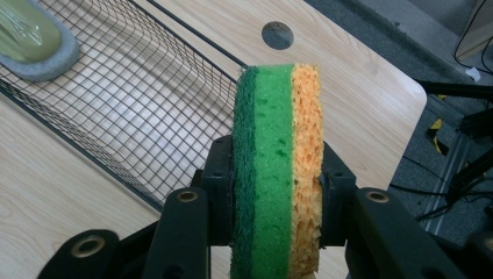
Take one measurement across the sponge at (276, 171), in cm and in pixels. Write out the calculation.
Physical size ≈ 2.5 cm
Endpoints: (235, 171), (319, 172)
Size in pixels = √((319 − 235)² + (172 − 171)²) = 84 px
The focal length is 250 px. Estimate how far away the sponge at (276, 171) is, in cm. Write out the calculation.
Distance from the camera = focal length × physical size ÷ size in pixels = 250 × 2.5 ÷ 84 = 7.4 cm
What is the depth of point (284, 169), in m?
0.072
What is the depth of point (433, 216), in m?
1.025
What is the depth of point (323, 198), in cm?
7.3
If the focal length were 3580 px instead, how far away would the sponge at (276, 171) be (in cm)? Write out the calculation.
Distance from the camera = focal length × physical size ÷ size in pixels = 3580 × 2.5 ÷ 84 = 106.5 cm
